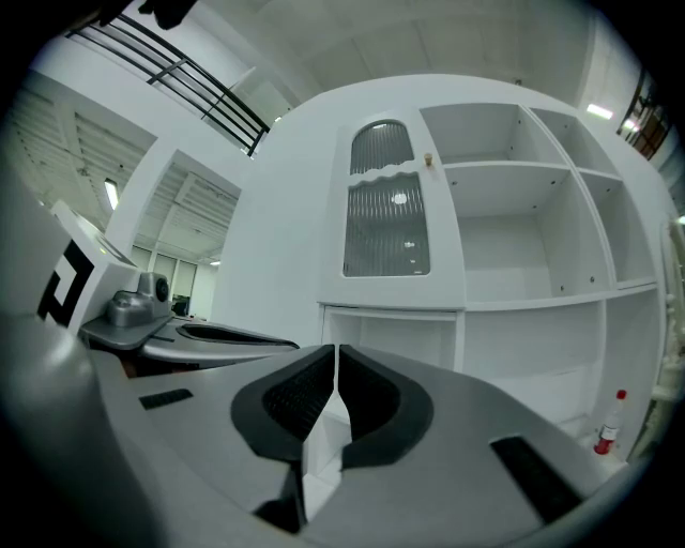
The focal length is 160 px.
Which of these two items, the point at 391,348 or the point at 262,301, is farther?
the point at 262,301

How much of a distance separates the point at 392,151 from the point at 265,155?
1641 millimetres

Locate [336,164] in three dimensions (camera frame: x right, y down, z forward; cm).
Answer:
(-1.4, -32.3, 44.6)

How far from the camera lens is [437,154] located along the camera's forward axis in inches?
11.98

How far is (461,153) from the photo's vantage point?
50.1 centimetres

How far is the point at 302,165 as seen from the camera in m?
0.985

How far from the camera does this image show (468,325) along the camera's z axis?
405 mm

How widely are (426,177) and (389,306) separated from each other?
0.292 meters

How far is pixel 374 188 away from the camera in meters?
0.372

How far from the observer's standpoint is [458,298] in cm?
23.4

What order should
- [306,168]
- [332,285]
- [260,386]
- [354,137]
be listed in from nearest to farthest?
[260,386], [332,285], [354,137], [306,168]

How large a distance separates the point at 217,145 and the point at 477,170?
6.605 ft

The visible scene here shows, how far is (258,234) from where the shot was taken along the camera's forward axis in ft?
3.298

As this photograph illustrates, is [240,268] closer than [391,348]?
No

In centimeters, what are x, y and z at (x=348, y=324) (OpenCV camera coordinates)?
(2.0, 15.3, 43.3)

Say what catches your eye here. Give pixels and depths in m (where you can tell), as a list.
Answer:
- red cap [621,395]
- door [389,215]: 0.338 m

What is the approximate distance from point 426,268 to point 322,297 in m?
0.221

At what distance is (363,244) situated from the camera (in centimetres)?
35.2
